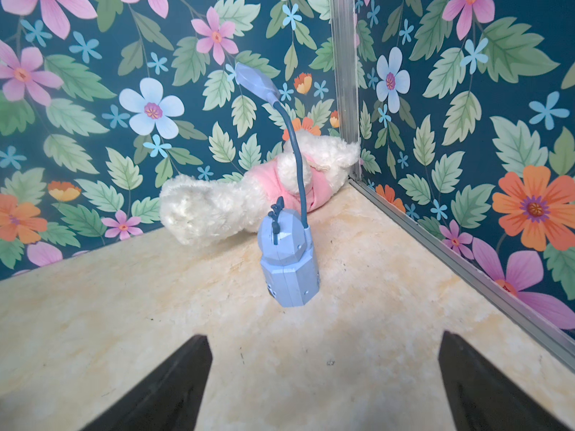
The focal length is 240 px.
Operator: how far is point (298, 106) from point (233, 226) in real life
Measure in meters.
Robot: 0.30 meters
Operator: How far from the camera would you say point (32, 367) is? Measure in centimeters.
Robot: 30 centimeters
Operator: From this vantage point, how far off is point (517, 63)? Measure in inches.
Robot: 8 inches
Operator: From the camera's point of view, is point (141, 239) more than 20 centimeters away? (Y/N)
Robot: Y
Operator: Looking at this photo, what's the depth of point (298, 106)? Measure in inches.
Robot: 19 inches
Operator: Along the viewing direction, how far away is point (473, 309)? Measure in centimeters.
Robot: 24 centimeters
